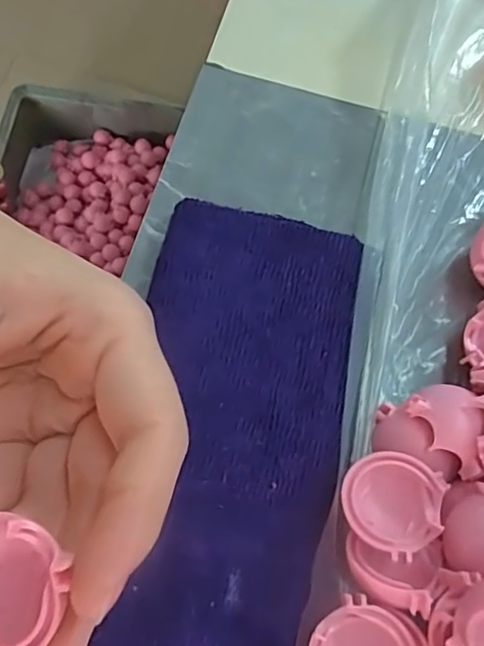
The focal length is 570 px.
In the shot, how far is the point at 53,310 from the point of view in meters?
0.141

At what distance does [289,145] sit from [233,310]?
0.076 m

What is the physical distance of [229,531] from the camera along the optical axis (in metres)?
0.170

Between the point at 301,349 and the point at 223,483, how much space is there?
0.168ft

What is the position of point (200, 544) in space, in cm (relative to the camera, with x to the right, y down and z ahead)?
(-1.3, 6.8, 16.9)

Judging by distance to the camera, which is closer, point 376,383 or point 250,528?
point 250,528

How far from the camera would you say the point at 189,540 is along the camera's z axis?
0.556 ft

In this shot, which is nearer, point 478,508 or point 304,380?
point 478,508

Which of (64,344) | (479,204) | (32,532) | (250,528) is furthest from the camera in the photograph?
(479,204)

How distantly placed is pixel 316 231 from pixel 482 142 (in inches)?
3.37

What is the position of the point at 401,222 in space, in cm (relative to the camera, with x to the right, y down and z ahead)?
(5.8, -3.6, 21.0)

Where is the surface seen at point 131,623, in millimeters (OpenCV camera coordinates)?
(-32, 87, 159)

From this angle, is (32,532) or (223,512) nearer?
(32,532)

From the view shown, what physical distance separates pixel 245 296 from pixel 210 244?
0.92 inches

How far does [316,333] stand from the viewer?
0.194 metres

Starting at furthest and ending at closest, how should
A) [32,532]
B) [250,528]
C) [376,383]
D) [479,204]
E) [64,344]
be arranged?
[479,204]
[376,383]
[250,528]
[64,344]
[32,532]

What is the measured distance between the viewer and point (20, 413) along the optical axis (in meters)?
0.160

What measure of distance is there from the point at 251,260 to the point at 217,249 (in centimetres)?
1.3

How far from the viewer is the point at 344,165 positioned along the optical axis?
224 millimetres

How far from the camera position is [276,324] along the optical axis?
195 mm

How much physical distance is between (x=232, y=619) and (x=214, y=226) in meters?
0.130

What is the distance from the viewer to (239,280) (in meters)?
0.200

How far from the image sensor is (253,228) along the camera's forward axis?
0.208 metres
